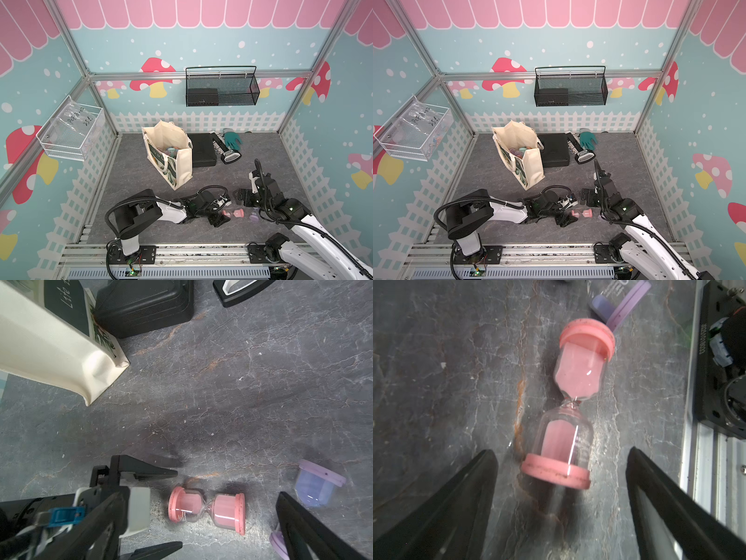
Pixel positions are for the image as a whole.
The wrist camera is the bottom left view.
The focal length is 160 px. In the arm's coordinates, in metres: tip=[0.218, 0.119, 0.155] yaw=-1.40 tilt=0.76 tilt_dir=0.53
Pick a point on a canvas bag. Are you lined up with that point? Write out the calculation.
Canvas bag: at (41, 340)
Where the gripper would land if it went straight down: (233, 477)
Gap right in the image ~ -0.267 m
Gap up in the image ~ 0.185 m
Image right, in the arm's axes = (cos(yaw), sin(yaw)) = (cos(-1.40), sin(-1.40)) = (0.170, -0.985)
Image up, in the arm's axes = (-sin(yaw), cos(yaw)) = (0.985, 0.170)
Move = gap right * image right + gap up * image up = -0.267 * (0.170, -0.985) + 0.185 * (0.985, 0.170) = (0.137, 0.294) m
New position = tip + move = (0.218, 0.119) + (0.137, 0.294) = (0.355, 0.413) m
Length of the move = sqrt(0.137**2 + 0.294**2) = 0.324 m
Lined up (within 0.02 m)? 0.324 >= 0.02, so no
